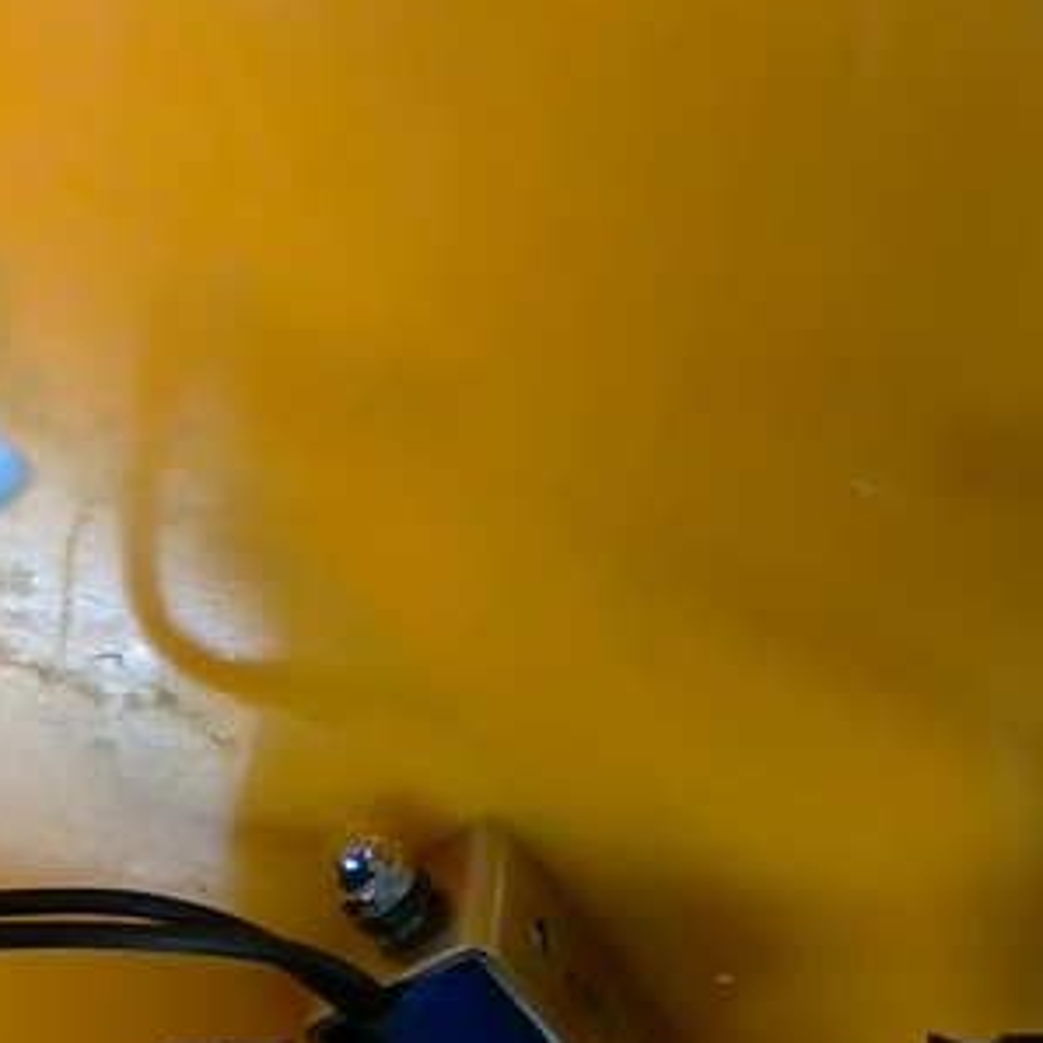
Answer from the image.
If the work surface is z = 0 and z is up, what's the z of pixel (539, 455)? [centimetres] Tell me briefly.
Pixel (539, 455) is 0.0 cm above the work surface.
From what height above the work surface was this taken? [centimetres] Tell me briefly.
The camera is 8.1 cm above the work surface.
